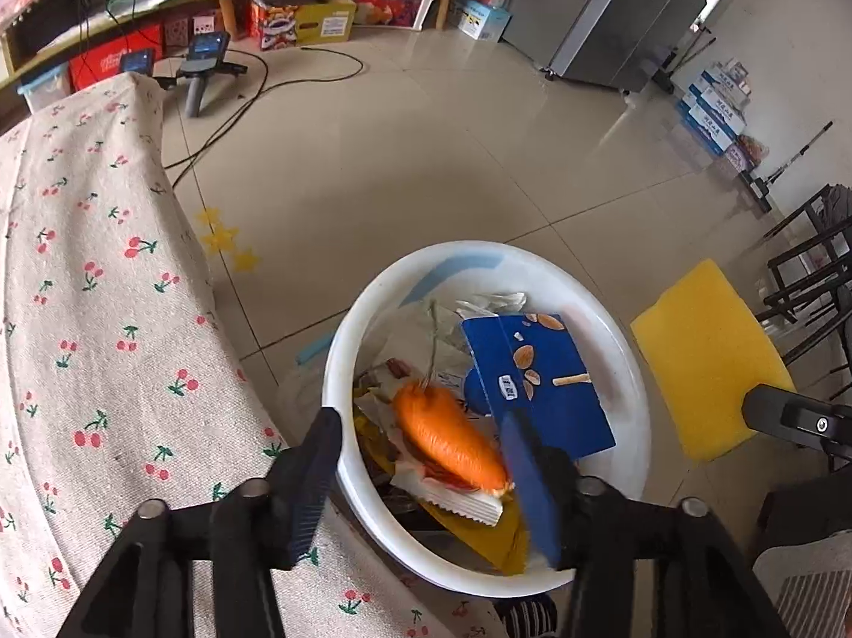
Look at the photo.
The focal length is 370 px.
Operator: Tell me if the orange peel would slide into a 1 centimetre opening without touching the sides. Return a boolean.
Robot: false
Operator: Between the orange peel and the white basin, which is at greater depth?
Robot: the white basin
